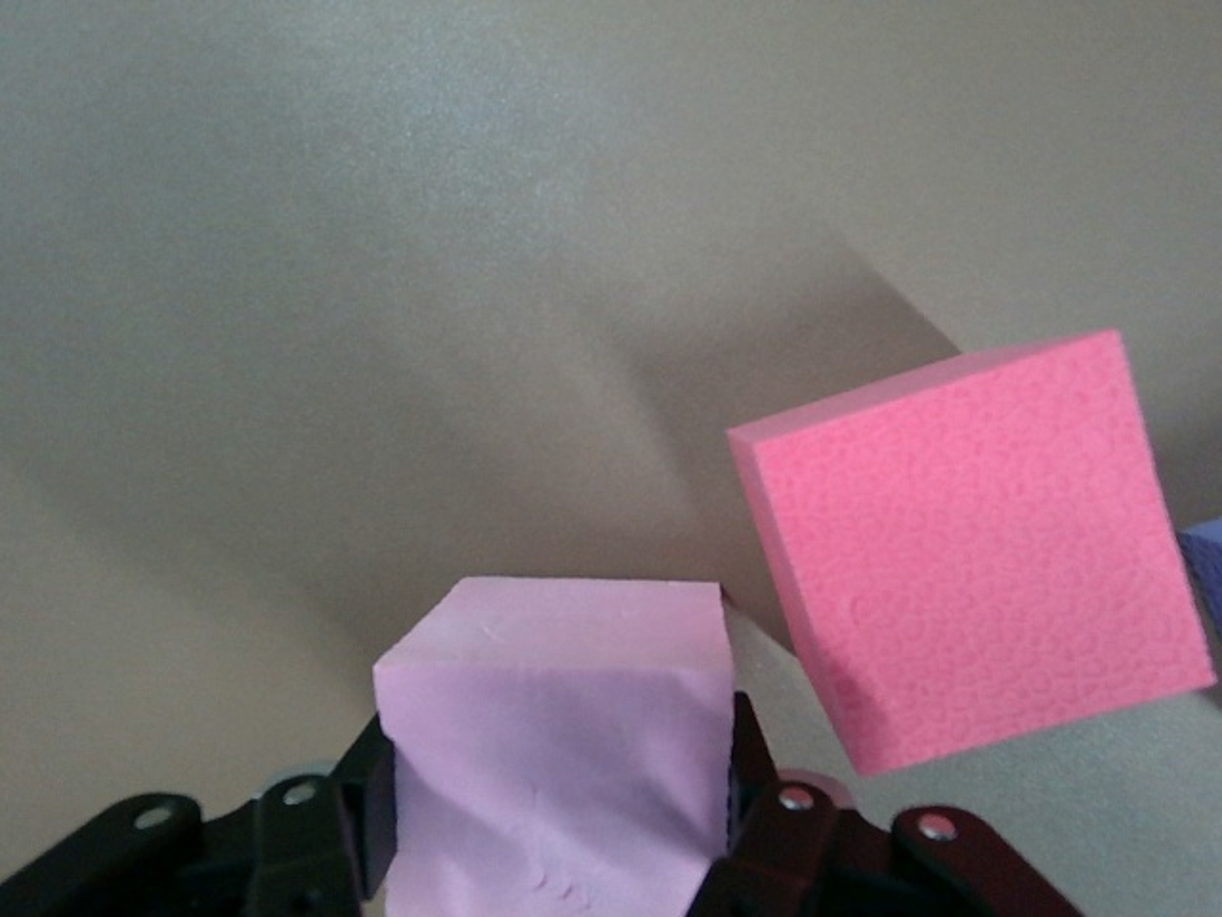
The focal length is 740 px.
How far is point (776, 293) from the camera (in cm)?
17.5
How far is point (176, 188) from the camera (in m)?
0.184
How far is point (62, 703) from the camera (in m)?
0.200
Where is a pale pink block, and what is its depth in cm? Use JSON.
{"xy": [554, 755], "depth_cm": 12.6}
